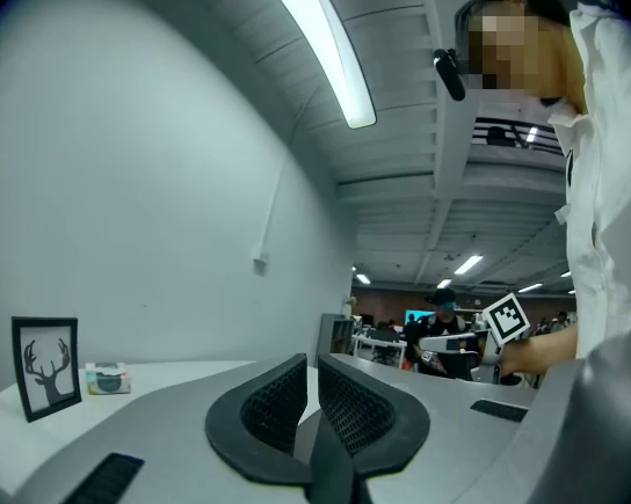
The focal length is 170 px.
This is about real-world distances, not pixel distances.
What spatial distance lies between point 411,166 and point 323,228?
1.115 meters

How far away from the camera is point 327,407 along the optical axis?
83 millimetres

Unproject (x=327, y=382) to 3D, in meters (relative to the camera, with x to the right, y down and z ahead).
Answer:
(0.008, 0.078, 0.088)

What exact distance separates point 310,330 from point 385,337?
2.833 metres

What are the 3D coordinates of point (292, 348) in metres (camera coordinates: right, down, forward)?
(-0.175, 0.755, 1.244)

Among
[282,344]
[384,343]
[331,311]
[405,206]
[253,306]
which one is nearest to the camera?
[253,306]

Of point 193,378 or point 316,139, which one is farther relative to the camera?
point 316,139

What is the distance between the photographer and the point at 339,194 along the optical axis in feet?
6.836

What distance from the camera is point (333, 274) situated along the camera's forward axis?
196.3 cm

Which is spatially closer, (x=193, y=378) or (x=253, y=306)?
(x=193, y=378)

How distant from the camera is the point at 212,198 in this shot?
0.731 metres

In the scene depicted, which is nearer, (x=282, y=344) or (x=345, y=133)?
(x=282, y=344)

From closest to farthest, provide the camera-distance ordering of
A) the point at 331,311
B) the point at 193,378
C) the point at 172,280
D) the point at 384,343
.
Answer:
the point at 193,378
the point at 172,280
the point at 331,311
the point at 384,343

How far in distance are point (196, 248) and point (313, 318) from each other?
1.196 metres

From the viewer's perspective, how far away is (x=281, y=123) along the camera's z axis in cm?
116.2

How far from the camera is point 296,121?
1.309m

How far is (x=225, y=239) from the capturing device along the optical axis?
31.29 inches

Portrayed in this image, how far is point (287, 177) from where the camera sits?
1.227m

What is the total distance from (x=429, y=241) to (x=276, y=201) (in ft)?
9.051

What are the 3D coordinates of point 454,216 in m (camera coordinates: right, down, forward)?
(1.954, -0.544, 2.131)

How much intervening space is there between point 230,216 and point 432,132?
1.652 meters

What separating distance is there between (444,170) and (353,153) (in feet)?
2.807

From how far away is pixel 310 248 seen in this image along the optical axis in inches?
59.25
